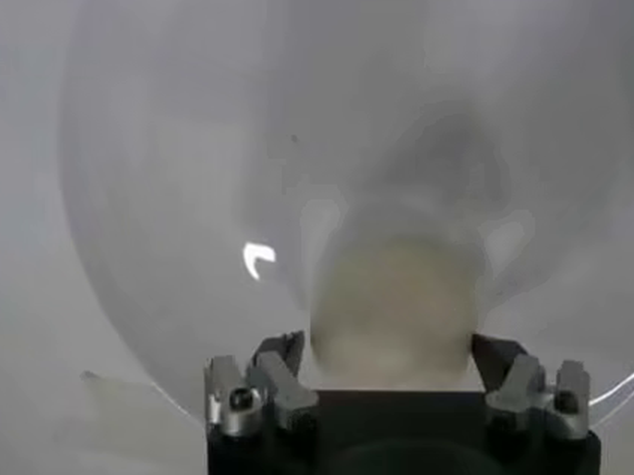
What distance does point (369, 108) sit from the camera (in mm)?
237

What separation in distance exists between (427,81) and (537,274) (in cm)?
11.0

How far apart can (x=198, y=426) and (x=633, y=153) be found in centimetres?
26.0

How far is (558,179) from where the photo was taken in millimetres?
233

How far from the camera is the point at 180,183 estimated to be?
0.242 metres

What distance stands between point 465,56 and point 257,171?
114 mm

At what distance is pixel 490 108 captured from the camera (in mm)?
232

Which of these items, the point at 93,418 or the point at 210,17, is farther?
the point at 93,418

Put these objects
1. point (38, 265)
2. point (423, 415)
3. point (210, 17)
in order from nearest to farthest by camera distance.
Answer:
point (423, 415)
point (210, 17)
point (38, 265)

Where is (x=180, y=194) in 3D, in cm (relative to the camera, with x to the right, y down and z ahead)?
(-6.4, -2.1, 24.3)

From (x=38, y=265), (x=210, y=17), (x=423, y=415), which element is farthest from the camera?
(x=38, y=265)

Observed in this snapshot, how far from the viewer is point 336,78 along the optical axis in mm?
236

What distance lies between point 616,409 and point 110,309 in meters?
0.258

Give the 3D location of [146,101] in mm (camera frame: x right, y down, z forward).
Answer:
(-78, -63, 235)

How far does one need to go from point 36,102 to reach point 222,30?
101mm

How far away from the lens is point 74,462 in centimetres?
27.8

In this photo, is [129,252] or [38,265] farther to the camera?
[38,265]

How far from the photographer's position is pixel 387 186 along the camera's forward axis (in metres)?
0.241

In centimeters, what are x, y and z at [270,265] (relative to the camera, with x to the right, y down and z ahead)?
(-2.2, 1.4, 25.0)

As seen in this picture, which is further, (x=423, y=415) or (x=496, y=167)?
(x=496, y=167)

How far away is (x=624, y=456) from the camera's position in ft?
0.816

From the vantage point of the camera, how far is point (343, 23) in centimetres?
23.2

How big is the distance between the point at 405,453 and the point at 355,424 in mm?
20
